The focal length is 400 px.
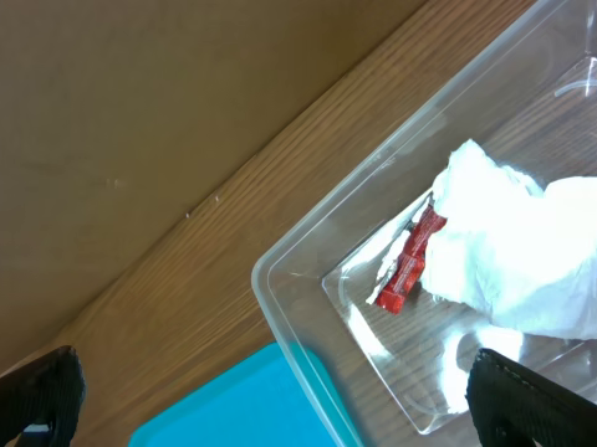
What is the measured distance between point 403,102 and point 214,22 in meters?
0.19

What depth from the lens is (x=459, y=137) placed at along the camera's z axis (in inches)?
12.72

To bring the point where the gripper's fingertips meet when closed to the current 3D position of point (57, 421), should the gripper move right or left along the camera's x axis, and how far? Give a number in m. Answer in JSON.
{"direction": "left", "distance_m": 0.045}

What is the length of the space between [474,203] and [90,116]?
311 mm

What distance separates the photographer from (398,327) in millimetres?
358

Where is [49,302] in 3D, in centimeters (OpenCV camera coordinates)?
(-34.2, 10.8, 53.0)

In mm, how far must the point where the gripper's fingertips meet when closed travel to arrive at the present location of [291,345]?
210

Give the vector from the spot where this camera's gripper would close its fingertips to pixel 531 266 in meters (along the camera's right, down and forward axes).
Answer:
(0.162, -0.006, 0.184)

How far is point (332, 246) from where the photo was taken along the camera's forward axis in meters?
0.36

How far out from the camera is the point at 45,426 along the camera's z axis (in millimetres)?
79

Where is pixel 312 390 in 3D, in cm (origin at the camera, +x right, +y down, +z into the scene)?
(0.9, 11.6, 28.1)

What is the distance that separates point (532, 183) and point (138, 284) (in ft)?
1.53

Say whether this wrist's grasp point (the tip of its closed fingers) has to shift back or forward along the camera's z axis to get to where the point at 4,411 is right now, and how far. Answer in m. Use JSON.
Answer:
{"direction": "back", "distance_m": 0.029}

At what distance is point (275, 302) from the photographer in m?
0.32

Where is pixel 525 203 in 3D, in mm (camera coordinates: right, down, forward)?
(156, -14, 286)

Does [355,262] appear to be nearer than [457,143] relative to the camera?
No

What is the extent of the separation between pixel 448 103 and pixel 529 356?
0.639ft

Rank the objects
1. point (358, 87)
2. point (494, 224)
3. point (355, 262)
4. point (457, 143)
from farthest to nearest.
point (358, 87)
point (355, 262)
point (457, 143)
point (494, 224)

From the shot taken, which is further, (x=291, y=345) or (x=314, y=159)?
(x=314, y=159)

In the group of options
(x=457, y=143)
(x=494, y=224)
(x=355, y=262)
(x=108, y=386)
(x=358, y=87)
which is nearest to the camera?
(x=494, y=224)

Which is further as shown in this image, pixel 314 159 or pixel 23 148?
pixel 314 159

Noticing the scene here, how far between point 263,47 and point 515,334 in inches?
12.28

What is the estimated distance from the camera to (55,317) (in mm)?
570

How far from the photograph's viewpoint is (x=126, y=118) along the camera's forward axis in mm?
344

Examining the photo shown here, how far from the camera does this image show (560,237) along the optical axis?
273 millimetres

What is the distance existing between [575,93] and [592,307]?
16.5 cm

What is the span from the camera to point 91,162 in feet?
1.20
